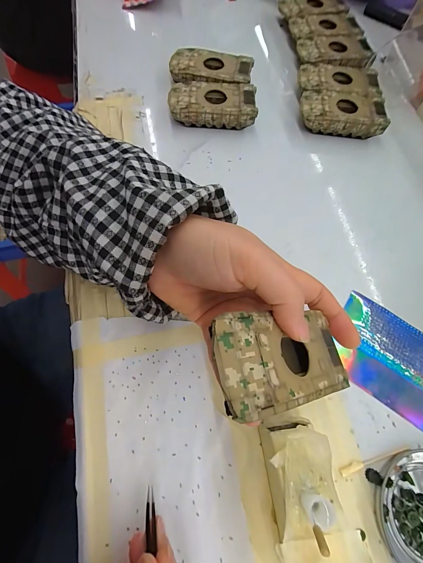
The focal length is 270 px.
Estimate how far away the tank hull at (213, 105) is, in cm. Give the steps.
Edge pixels: (167, 103), (257, 108)
Real span: about 10.4 cm
Span in the image = sqrt((257 - 167)^2 + (108 - 103)^2) = 90 px
Distance = focal length * real span / span in the image = 270 * 10.4 / 90 = 31.2 cm
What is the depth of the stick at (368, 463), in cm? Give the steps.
Edge pixels: (342, 477), (407, 447)
Real span: about 5.2 cm
Span in the image = sqrt((407 - 342)^2 + (477 - 447)^2) = 72 px
Distance = focal length * real span / span in the image = 270 * 5.2 / 72 = 19.5 cm
